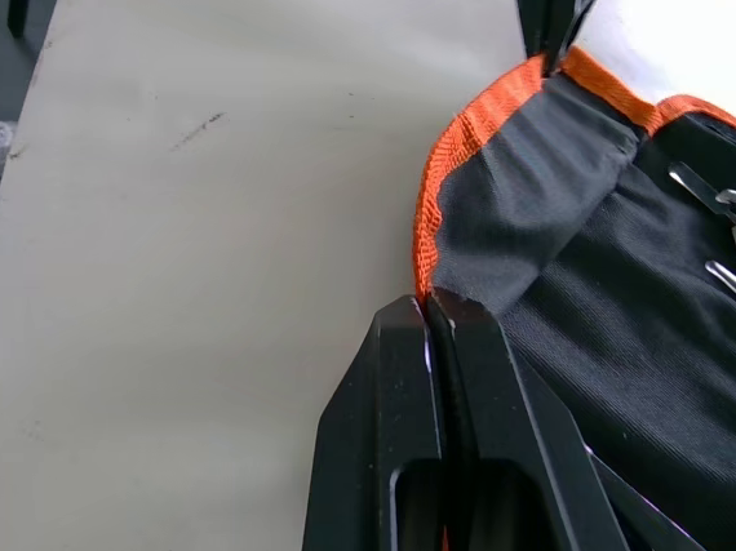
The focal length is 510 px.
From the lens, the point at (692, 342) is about 13 centimetres away.
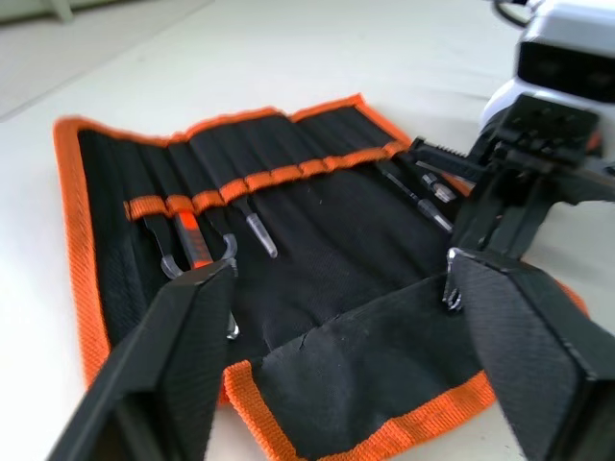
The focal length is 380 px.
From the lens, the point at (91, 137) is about 20 centimetres away.
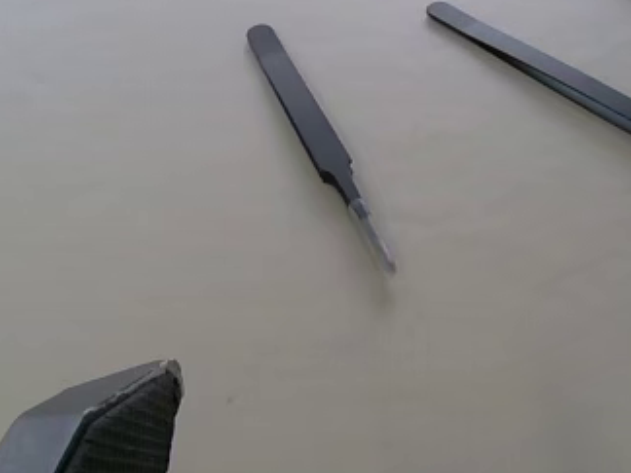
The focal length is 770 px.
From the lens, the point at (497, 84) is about 20 centimetres away.
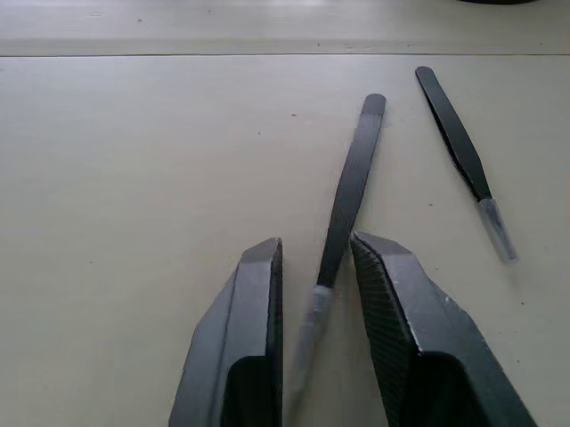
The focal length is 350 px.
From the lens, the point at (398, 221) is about 11 centimetres away.
